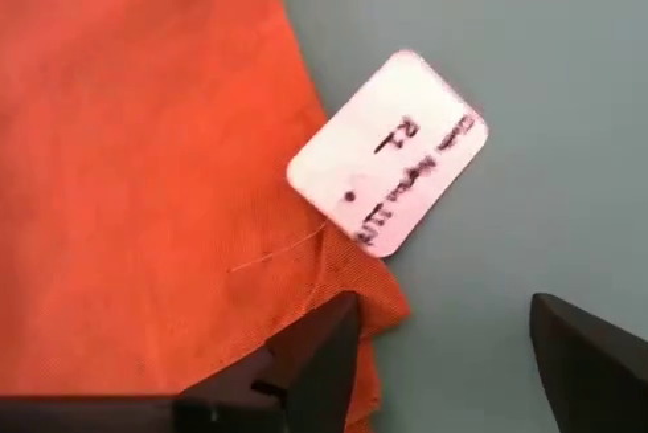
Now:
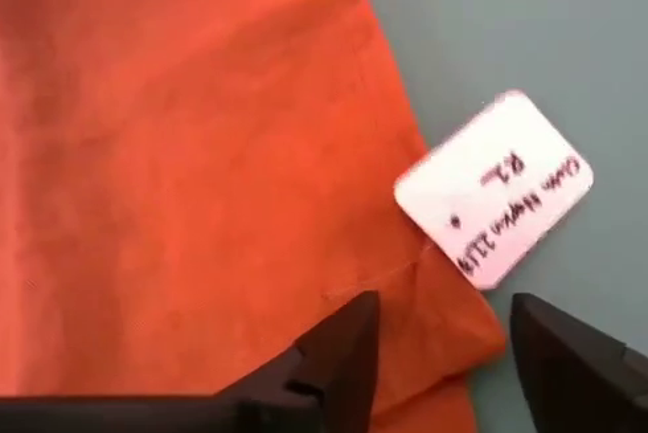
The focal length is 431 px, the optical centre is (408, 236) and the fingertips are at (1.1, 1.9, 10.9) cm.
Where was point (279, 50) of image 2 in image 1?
[178, 21]
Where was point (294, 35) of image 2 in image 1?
[192, 3]
